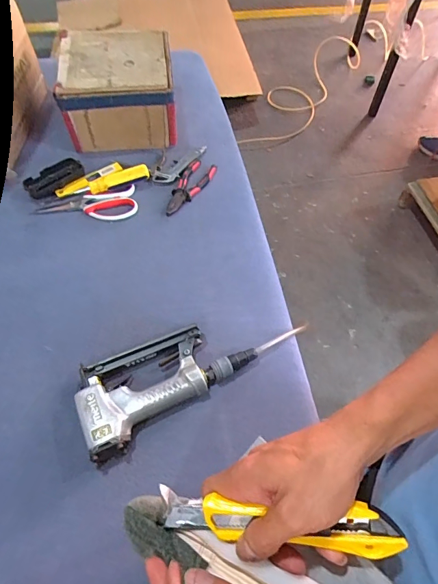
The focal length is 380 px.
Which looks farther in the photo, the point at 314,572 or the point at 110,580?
the point at 110,580

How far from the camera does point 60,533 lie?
44.7cm

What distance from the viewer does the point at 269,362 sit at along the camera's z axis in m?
0.577

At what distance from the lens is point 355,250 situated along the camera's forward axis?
1642mm

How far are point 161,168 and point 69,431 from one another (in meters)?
0.515

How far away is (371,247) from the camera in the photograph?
1654 mm

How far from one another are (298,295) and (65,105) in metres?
1.067

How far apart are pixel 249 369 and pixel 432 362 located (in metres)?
0.318

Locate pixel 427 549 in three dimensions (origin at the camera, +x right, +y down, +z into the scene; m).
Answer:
(0.148, 0.184, 0.274)

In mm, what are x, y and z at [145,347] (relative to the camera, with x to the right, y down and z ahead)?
(-107, 80, 559)

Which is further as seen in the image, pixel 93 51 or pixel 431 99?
pixel 431 99

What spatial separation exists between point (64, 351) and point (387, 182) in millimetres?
1756

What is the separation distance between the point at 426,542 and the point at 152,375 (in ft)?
1.226

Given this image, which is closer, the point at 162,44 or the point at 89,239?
the point at 89,239

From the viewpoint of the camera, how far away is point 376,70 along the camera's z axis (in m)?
2.312

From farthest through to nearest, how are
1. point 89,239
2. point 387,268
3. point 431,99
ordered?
point 431,99 → point 387,268 → point 89,239

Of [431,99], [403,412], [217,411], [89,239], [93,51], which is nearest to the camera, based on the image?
[403,412]

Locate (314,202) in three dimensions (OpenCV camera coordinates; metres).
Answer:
(0.435, -0.407, 1.751)

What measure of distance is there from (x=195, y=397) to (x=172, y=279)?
0.657 ft

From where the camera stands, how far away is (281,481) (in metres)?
0.255

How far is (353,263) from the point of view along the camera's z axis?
5.329 feet

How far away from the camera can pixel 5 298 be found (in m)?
0.614

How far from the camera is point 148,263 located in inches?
25.49
